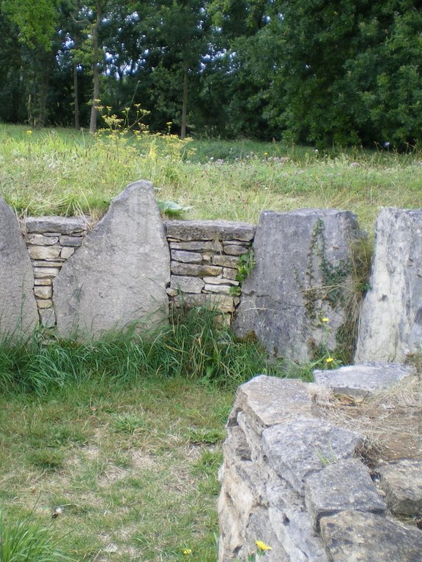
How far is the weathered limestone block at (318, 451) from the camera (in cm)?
212.5
